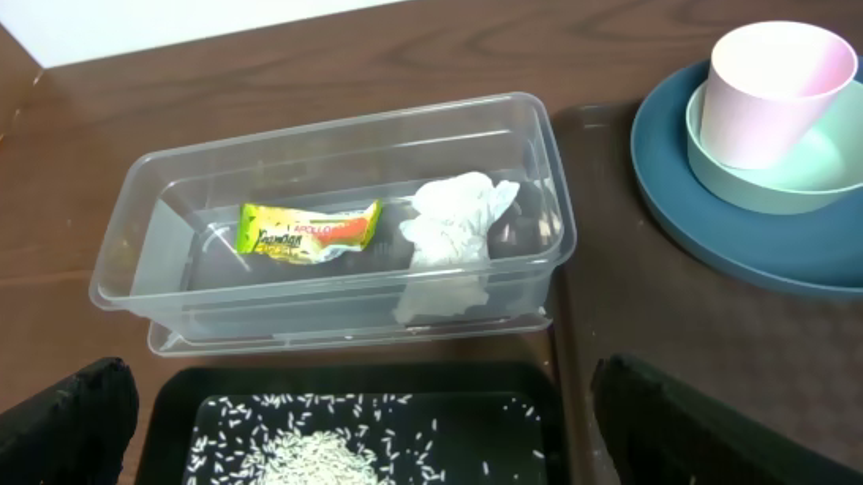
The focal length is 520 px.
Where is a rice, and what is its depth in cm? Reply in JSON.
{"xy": [310, 458], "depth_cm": 34.4}
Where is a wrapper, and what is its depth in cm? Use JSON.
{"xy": [310, 226], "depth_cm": 42.8}
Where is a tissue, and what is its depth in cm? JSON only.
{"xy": [452, 233], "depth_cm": 38.0}
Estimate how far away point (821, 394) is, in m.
0.297
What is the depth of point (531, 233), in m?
0.390
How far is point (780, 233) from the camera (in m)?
0.353
